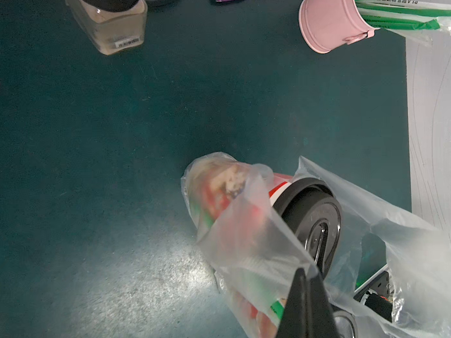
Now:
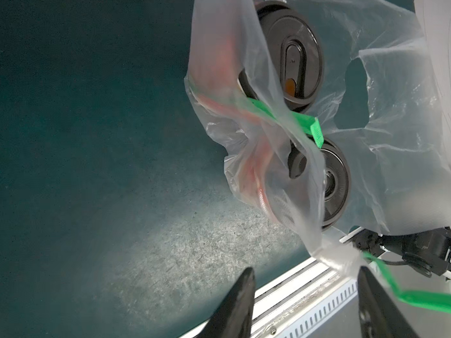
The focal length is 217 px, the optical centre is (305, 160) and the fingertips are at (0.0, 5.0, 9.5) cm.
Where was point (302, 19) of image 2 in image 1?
[336, 205]
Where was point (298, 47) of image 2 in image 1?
[322, 226]
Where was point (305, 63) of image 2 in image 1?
[326, 238]
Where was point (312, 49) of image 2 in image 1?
[335, 226]
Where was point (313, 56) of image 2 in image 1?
[334, 231]
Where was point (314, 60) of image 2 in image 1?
[334, 234]
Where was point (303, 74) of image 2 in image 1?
[323, 247]
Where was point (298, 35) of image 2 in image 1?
[326, 218]
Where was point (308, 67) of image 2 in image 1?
[328, 241]
